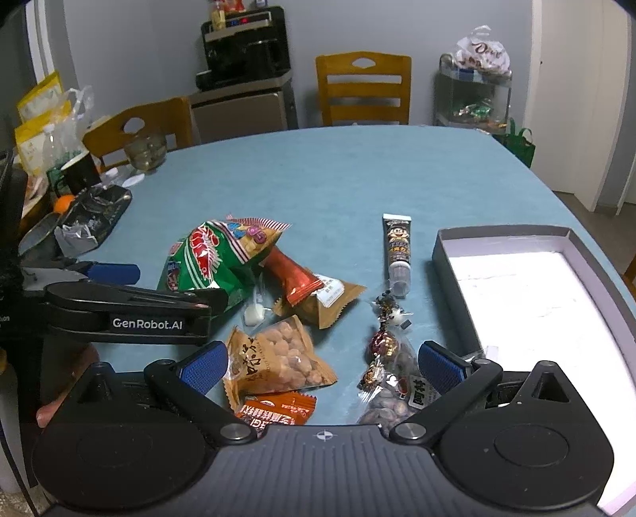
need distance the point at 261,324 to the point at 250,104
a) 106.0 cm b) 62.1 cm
a
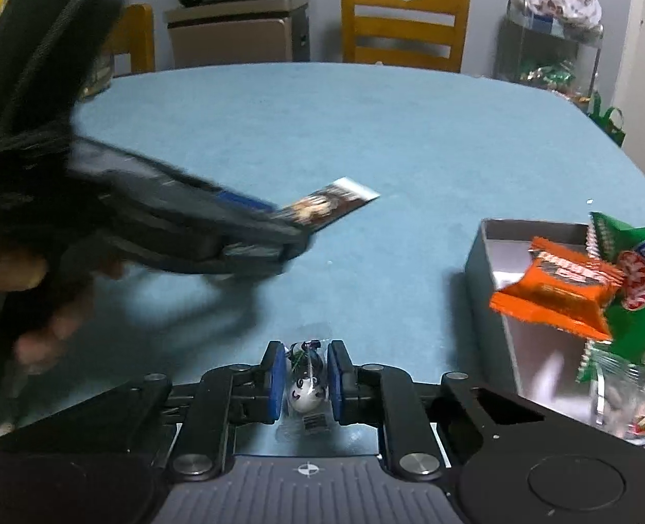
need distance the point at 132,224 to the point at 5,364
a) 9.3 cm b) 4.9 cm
a
